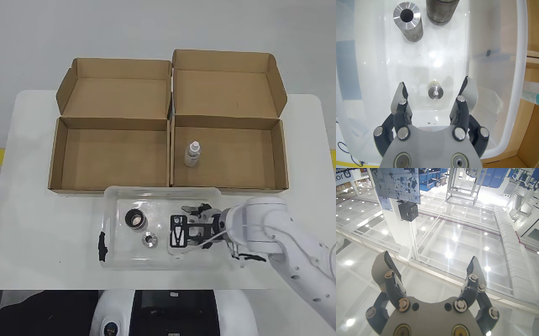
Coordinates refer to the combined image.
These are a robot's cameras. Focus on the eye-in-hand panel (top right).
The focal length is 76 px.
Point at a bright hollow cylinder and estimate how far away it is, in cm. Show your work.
Position in the image: (409, 24)
Endpoints: (395, 24), (421, 20)
Apparent size = sqrt((421 - 395)^2 + (24 - 20)^2) = 26 px
True size ≈ 3.5 cm
Depth = focal length * true size / apparent size = 76 * 3.5 / 26 = 10.2 cm
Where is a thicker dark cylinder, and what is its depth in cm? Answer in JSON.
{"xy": [440, 11], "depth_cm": 10.8}
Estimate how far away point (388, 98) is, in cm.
16.4
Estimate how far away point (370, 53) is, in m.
0.146
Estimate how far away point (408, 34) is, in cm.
12.0
